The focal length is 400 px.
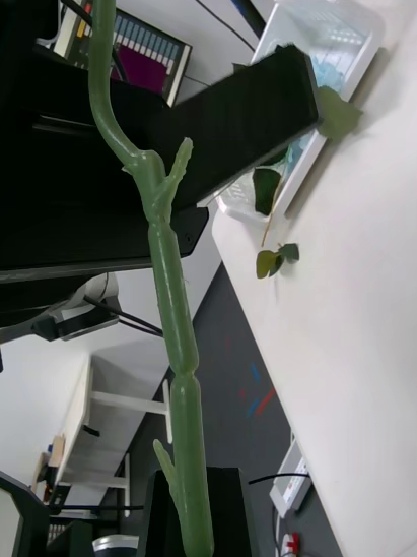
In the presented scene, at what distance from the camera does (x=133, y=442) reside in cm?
390.8

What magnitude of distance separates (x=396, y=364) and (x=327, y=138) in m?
0.379

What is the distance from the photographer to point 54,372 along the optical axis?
3188 mm

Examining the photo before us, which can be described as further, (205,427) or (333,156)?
(205,427)

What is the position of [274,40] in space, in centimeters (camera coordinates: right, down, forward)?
(13.0, -47.2, 79.5)

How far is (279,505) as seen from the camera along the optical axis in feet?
5.246

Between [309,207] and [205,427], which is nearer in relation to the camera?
[309,207]

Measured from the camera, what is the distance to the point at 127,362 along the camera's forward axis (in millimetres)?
3316

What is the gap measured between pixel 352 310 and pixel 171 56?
1.971m

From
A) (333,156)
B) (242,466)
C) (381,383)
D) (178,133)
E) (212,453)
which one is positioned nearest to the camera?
(178,133)

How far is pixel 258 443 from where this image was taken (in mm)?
1989

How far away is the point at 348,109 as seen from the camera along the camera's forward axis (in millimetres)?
577

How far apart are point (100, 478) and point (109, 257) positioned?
433.2 cm

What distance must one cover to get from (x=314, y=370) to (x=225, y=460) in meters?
1.883

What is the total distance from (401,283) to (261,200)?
0.329 metres

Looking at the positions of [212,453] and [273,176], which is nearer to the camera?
[273,176]

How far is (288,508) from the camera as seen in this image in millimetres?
1545

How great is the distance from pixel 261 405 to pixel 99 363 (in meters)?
1.666

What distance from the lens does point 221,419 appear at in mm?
2396

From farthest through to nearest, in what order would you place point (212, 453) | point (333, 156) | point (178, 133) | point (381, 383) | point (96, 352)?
1. point (96, 352)
2. point (212, 453)
3. point (333, 156)
4. point (381, 383)
5. point (178, 133)

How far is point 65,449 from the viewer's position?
3042 millimetres

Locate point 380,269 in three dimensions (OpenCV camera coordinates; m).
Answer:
(0.215, -0.011, 0.508)

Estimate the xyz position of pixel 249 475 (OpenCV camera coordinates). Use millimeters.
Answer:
(202, 983, 1989)
